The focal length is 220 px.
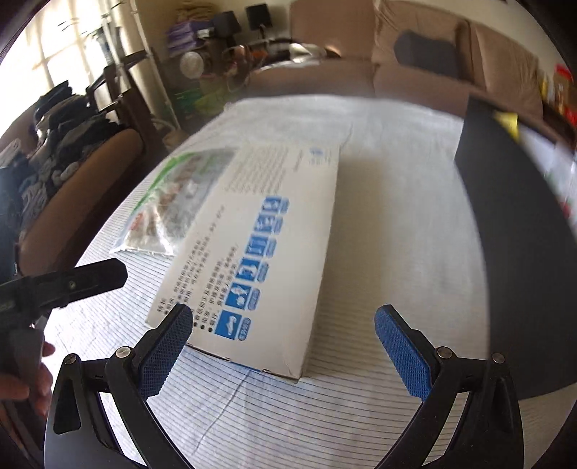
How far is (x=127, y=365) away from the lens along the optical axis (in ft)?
0.180

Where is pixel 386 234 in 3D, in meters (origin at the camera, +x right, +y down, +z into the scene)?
(0.100, -0.004, 0.198)

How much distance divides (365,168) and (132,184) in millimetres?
831

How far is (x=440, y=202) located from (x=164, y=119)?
139.8 cm

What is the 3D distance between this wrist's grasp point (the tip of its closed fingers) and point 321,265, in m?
0.047

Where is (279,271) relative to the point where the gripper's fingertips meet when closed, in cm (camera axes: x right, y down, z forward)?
(-0.4, -1.3, 3.5)

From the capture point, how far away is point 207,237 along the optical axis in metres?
0.187

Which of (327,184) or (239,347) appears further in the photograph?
(327,184)

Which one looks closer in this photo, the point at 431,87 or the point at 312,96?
the point at 312,96

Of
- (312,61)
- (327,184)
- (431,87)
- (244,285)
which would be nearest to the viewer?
(244,285)

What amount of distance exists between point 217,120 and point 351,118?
30.5cm

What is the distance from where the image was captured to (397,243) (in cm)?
19.0

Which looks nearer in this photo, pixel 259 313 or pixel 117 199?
pixel 259 313

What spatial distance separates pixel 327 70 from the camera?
749mm

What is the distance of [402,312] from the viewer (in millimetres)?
150

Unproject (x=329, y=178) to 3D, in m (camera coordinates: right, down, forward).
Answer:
(0.048, -0.063, 0.220)

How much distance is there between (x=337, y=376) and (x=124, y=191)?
885mm

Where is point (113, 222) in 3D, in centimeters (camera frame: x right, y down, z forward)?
(-28.5, -2.7, 29.3)

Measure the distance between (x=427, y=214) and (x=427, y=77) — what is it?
935 mm

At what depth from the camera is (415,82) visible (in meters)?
0.620

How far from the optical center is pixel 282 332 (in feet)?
0.451

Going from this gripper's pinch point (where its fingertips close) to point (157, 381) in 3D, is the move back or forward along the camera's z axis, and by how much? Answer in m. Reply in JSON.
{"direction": "back", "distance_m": 0.066}

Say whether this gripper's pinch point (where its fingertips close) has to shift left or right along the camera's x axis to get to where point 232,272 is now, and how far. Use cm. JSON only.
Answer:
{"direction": "left", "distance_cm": 4.0}

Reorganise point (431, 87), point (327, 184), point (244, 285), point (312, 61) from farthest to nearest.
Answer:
point (312, 61) > point (431, 87) > point (327, 184) > point (244, 285)

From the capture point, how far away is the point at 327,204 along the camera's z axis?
0.199 metres

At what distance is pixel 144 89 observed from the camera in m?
1.011

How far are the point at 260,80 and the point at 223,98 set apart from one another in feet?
1.063
